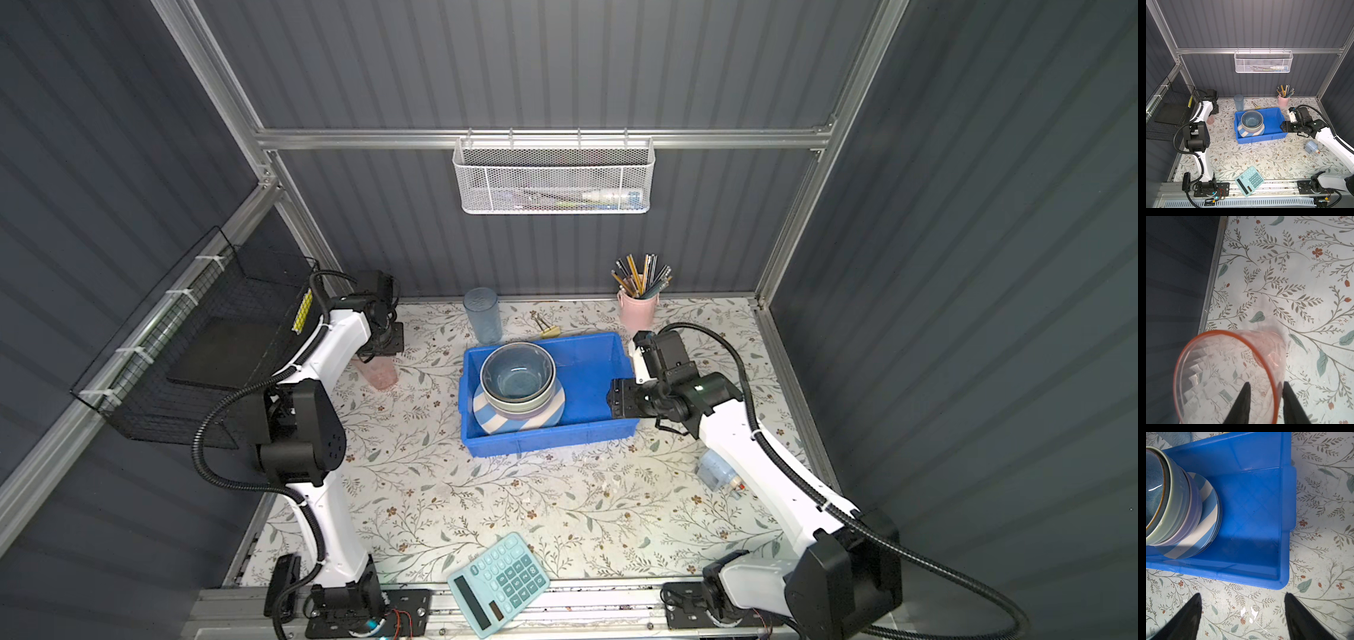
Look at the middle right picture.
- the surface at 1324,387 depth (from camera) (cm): 17.5
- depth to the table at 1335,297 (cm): 17.1
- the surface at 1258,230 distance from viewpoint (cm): 22.5
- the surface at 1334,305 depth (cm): 17.1
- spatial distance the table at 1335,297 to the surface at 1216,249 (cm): 25.9
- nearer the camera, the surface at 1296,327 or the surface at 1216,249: surface at 1296,327
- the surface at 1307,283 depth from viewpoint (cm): 18.8
